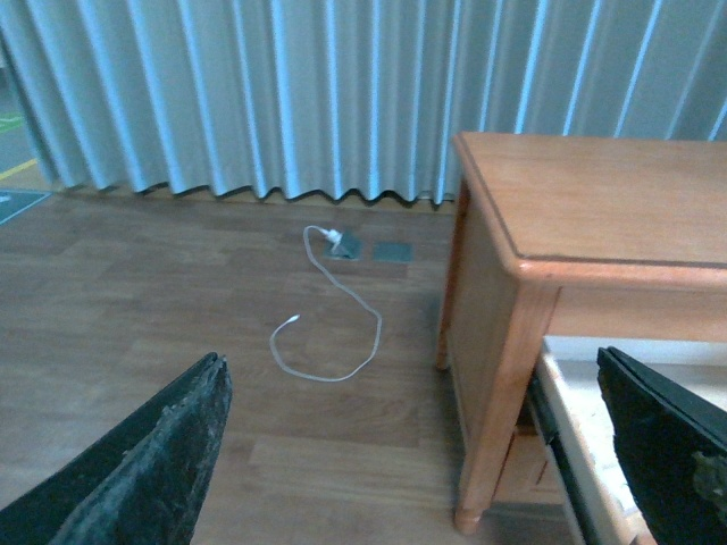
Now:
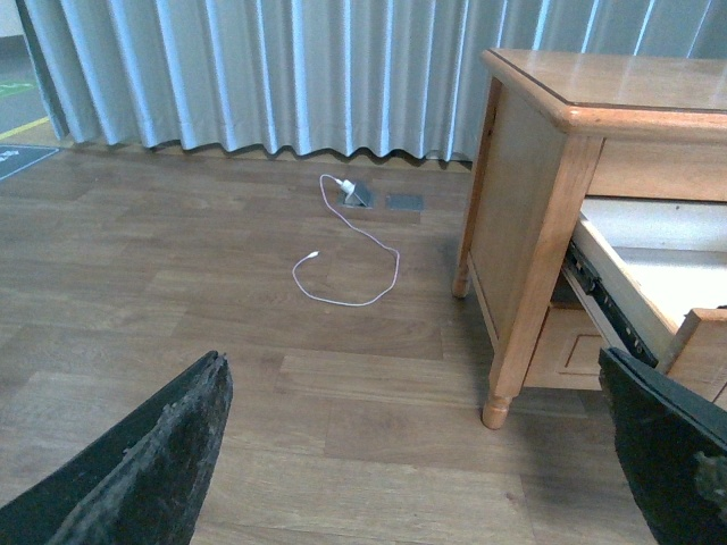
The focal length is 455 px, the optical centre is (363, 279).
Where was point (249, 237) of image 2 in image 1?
[230, 298]
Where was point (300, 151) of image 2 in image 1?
[289, 194]
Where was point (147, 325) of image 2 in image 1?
[117, 405]
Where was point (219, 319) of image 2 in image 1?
hidden
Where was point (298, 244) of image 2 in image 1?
[279, 306]
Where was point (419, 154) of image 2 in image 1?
[410, 197]
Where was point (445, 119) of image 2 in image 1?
[436, 162]
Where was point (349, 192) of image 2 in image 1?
[335, 242]
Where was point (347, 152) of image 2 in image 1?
[336, 196]
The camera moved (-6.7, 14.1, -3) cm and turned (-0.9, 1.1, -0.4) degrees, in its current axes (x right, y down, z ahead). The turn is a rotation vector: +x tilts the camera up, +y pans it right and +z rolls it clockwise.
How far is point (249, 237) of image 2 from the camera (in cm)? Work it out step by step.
In image 1: (230, 298)
Lens distortion: small
With the camera's turn undone = (230, 298) rotated by (0.9, -1.1, 0.4) degrees = (220, 290)
Parallax in y = 290 - 237 = 53 px
Pixels from centre = 290 - 279 = 11 px
Depth = (focal length * move down - pixels from centre * move ahead) / parallax = (455 * 14.1 - 11 * (-3)) / 53 = (6415.5 - (-33)) / 53 = 6448.5 / 53 = 121.7 cm
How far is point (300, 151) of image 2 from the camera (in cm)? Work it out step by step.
In image 1: (289, 194)
Lens distortion: small
With the camera's turn undone = (289, 194) rotated by (0.9, -1.1, 0.4) degrees = (280, 186)
Parallax in y = 186 - 151 = 35 px
Pixels from centre = 186 - 279 = -93 px
Depth = (focal length * move down - pixels from centre * move ahead) / parallax = (455 * 14.1 - (-93) * (-3)) / 35 = (6415.5 - 279) / 35 = 6136.5 / 35 = 175.3 cm
